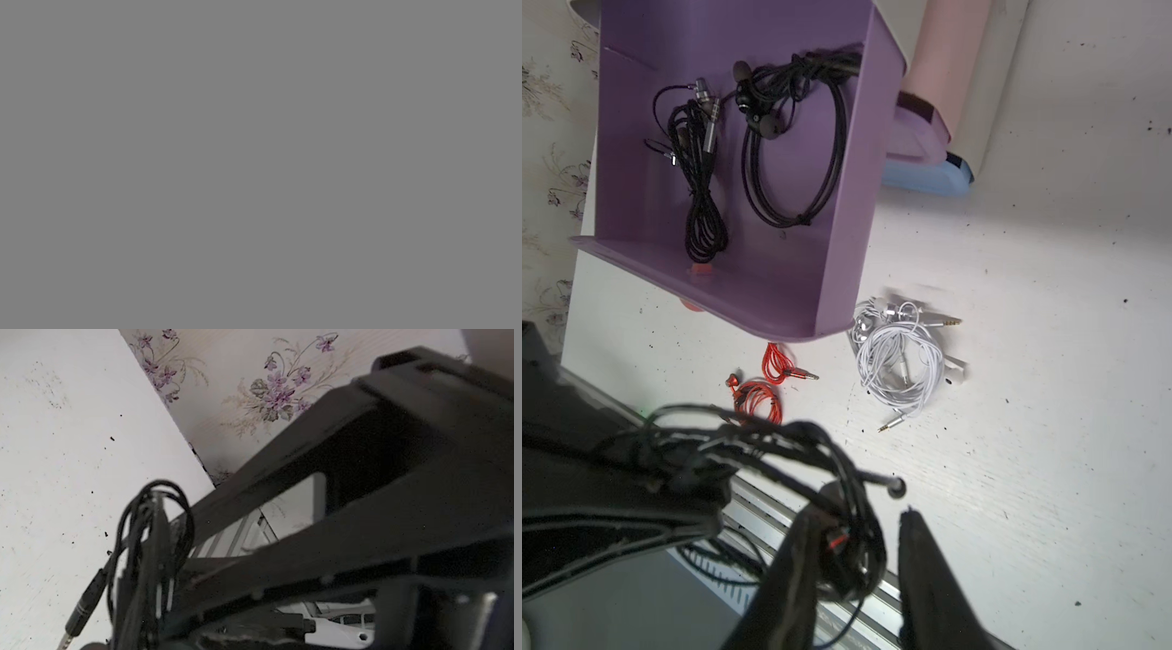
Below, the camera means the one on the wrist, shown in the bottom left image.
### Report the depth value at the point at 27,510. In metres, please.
Approx. 0.336 m

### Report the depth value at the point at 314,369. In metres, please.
Approx. 0.601 m

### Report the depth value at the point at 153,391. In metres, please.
Approx. 0.558 m

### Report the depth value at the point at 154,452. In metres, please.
Approx. 0.523 m

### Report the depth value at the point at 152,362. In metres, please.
Approx. 0.632 m

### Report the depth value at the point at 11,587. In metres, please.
Approx. 0.302 m

